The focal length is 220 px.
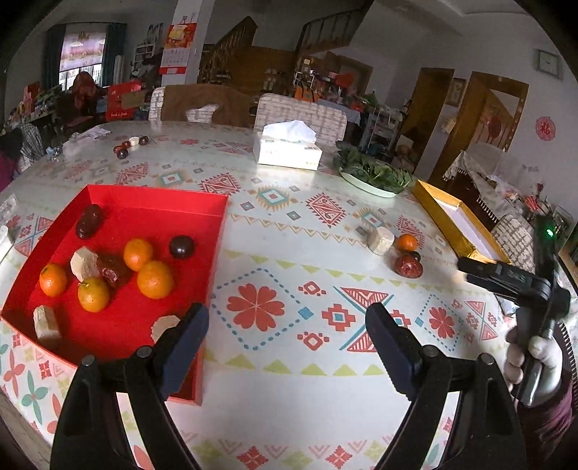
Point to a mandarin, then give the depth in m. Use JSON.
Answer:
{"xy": [407, 242], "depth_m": 0.309}

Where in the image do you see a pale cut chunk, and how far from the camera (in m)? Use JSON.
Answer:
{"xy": [380, 240], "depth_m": 0.292}

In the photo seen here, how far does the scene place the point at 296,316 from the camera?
20.6 centimetres

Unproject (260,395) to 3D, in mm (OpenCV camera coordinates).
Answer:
(-21, 117, 142)

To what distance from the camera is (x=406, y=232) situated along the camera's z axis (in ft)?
1.26

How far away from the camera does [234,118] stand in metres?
0.82

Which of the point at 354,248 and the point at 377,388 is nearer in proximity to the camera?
the point at 377,388

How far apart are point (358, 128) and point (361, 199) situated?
379.5 centimetres

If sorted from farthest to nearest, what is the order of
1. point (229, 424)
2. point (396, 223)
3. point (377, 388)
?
point (396, 223)
point (377, 388)
point (229, 424)

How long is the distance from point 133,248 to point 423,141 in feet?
11.95

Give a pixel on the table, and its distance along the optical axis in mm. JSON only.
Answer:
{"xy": [289, 405], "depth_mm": 140}

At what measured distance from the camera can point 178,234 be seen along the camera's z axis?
0.24 m

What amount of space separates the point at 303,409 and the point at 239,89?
155.38 inches

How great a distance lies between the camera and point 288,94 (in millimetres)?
2316

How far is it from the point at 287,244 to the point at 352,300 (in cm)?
10.5

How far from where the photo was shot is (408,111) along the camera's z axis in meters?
2.93

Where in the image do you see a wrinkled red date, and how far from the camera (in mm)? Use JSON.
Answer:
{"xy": [408, 267], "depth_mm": 266}

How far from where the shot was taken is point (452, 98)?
1843mm

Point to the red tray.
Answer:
(213, 253)

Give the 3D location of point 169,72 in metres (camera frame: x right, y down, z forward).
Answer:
(-1.324, -1.918, 1.655)

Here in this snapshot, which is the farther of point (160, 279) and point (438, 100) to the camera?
point (438, 100)

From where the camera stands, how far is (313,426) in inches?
5.06
